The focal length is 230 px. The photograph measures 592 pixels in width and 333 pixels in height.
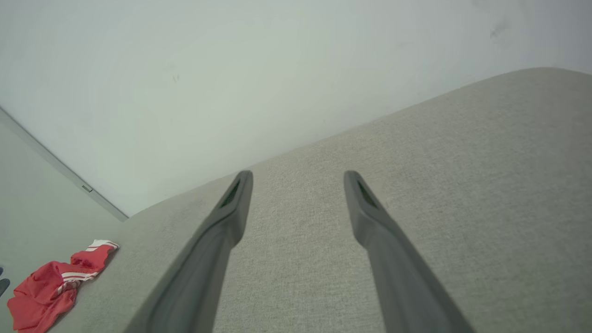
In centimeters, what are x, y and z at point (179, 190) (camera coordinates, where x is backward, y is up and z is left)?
(-84.6, -9.0, 43.4)

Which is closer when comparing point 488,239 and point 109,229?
point 488,239

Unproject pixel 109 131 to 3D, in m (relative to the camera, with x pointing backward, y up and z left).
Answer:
(-0.735, 0.118, 0.620)

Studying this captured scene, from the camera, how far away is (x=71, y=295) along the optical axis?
41.6cm

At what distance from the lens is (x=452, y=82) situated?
21.25 inches

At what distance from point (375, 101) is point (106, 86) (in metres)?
0.775

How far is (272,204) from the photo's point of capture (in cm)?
35.2

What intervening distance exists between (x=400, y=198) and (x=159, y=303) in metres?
0.249

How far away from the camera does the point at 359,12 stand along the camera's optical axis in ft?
1.602

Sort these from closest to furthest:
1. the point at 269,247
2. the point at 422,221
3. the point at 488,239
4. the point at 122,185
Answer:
1. the point at 488,239
2. the point at 422,221
3. the point at 269,247
4. the point at 122,185

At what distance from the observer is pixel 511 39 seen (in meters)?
0.476

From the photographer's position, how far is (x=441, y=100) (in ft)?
1.280

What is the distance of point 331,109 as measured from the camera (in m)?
0.611

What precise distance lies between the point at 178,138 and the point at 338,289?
2.252 feet

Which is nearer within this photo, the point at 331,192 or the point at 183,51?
the point at 331,192

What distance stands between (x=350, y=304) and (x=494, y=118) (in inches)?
11.66

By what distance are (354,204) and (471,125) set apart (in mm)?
304

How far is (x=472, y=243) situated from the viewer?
18.8cm

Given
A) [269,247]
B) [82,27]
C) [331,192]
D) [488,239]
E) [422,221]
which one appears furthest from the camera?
[82,27]

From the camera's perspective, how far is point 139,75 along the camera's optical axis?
61.9 centimetres

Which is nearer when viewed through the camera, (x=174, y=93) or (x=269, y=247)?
(x=269, y=247)

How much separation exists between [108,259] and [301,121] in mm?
560

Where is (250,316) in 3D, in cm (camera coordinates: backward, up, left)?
(-22.7, -15.2, 4.6)
